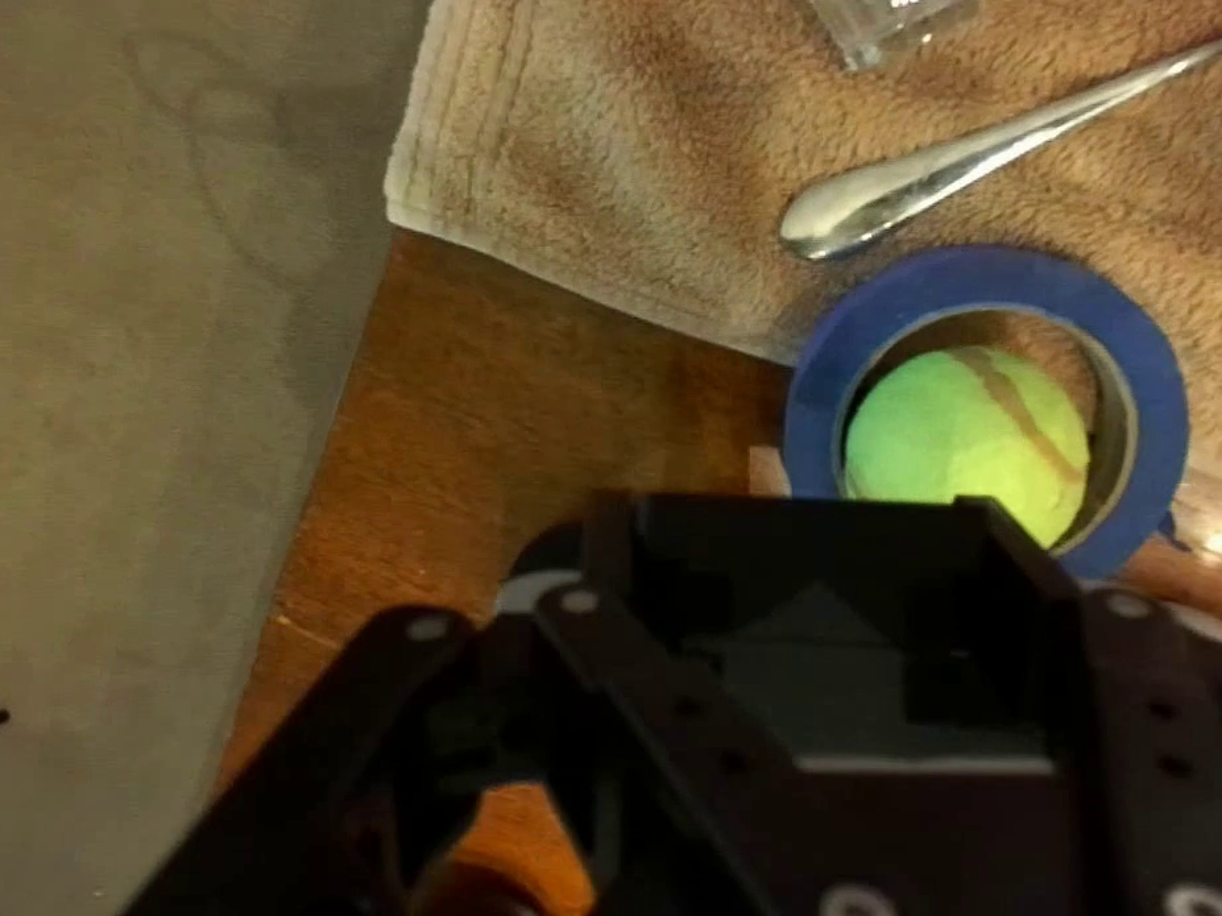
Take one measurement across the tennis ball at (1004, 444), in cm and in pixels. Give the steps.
Physical size ≈ 6.3 cm
Endpoints: (857, 407), (1086, 465)
Size in the image = √((1086 − 857)² + (465 − 407)²) = 236 px
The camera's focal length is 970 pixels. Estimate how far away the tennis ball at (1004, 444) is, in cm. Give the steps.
Depth = focal length × physical size ÷ size in the image = 970 × 6.3 ÷ 236 = 25.9 cm
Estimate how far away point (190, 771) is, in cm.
127.6
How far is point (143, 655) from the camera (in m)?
1.249
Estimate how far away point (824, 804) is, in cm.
8.0
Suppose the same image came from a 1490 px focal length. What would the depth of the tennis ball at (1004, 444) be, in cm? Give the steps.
Depth = focal length × physical size ÷ size in the image = 1490 × 6.3 ÷ 236 = 39.8 cm
